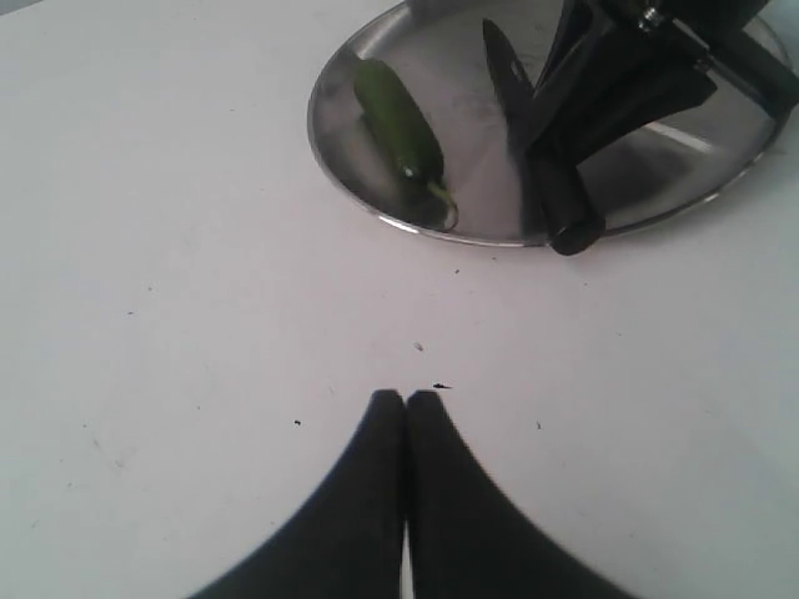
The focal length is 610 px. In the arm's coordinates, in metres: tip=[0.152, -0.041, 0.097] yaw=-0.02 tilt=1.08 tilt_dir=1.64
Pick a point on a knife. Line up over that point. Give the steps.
Knife: at (564, 212)
Spot straight below the gripper: (454, 586)
Offset right in the image ≈ 0.058 m
Offset up in the image ≈ 0.139 m
Image right, in the arm's axes = (cos(yaw), sin(yaw)) = (cos(-0.02), sin(-0.02)) = (1.000, -0.020)
Image up, in the arm's axes = (-sin(yaw), cos(yaw)) = (0.020, 1.000)
Move = offset right × image right + offset up × image up = 0.058 × (1.000, -0.020) + 0.139 × (0.020, 1.000) = (0.061, 0.138) m
Target = tip + move = (0.152, -0.041) + (0.061, 0.138) = (0.213, 0.097) m
Length of the move = √(0.061² + 0.138²) = 0.151 m
Lined up to begin with (within 0.02 m)? 0.151 ≥ 0.02, so no
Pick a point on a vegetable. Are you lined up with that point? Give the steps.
Vegetable: at (396, 125)
Spot straight below the gripper: (454, 586)
Offset right in the image ≈ -0.015 m
Offset up in the image ≈ 0.221 m
Image right, in the arm's axes = (cos(yaw), sin(yaw)) = (cos(-0.02), sin(-0.02)) = (1.000, -0.020)
Image up, in the arm's axes = (-sin(yaw), cos(yaw)) = (0.020, 1.000)
Move = offset right × image right + offset up × image up = -0.015 × (1.000, -0.020) + 0.221 × (0.020, 1.000) = (-0.011, 0.221) m
Target = tip + move = (0.152, -0.041) + (-0.011, 0.221) = (0.141, 0.180) m
Length of the move = √((-0.011)² + 0.221²) = 0.221 m
Lined up (within 0.02 m)? 0.221 ≥ 0.02, so no
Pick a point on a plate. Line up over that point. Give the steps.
Plate: at (705, 162)
Spot straight below the gripper: (454, 586)
Offset right in the image ≈ 0.134 m
Offset up in the image ≈ 0.185 m
Image right, in the arm's axes = (cos(yaw), sin(yaw)) = (cos(-0.02), sin(-0.02)) = (1.000, -0.020)
Image up, in the arm's axes = (-sin(yaw), cos(yaw)) = (0.020, 1.000)
Move = offset right × image right + offset up × image up = 0.134 × (1.000, -0.020) + 0.185 × (0.020, 1.000) = (0.138, 0.182) m
Target = tip + move = (0.152, -0.041) + (0.138, 0.182) = (0.290, 0.141) m
Length of the move = √(0.138² + 0.182²) = 0.228 m
Lined up to begin with (within 0.02 m)? 0.228 ≥ 0.02, so no
